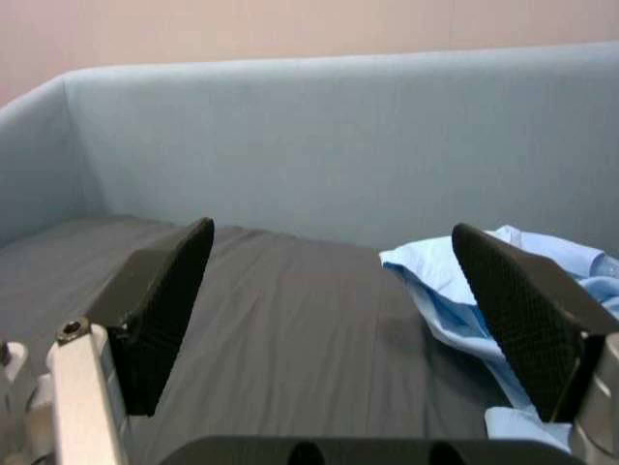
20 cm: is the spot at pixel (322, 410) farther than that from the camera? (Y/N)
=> Y
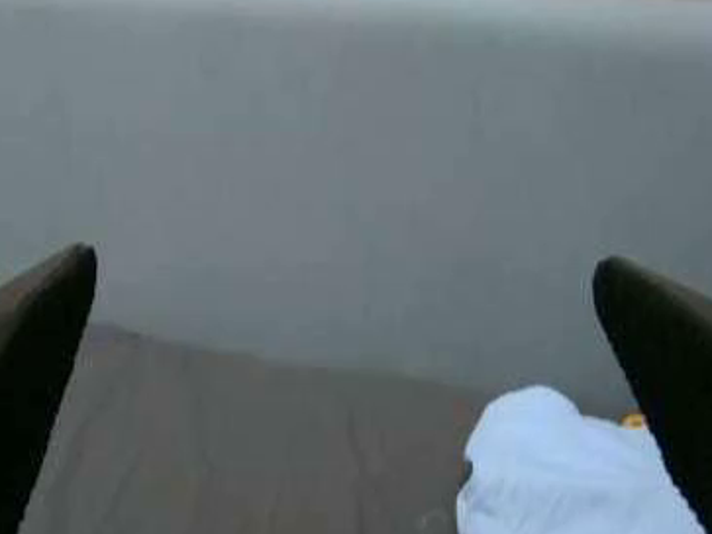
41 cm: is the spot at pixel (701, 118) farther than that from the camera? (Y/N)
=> Y
